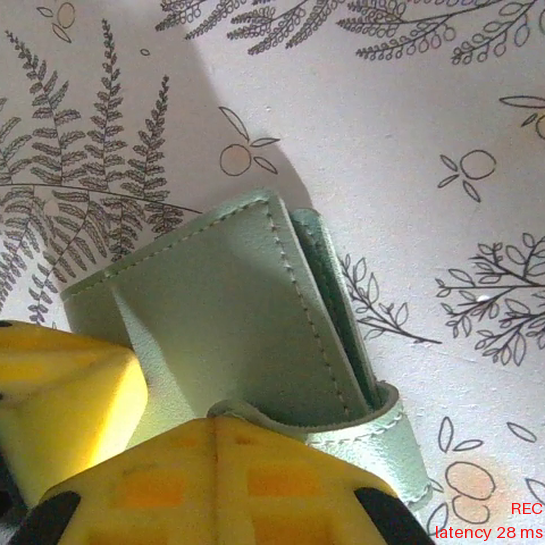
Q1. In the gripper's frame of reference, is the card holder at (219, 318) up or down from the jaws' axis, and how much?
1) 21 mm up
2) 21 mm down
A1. 1)

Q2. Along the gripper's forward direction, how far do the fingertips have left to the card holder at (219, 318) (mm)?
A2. 15 mm

